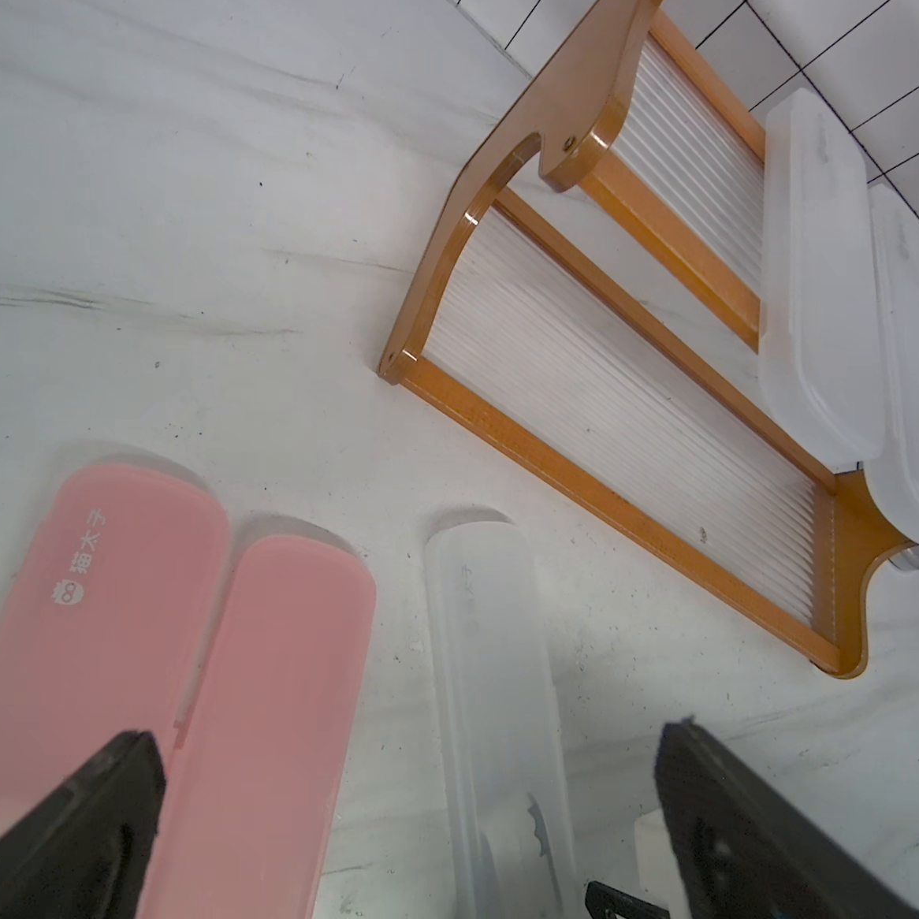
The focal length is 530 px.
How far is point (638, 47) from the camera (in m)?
0.230
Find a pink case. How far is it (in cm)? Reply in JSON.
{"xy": [254, 779], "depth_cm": 24.8}
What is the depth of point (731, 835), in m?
0.071
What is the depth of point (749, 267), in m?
0.280
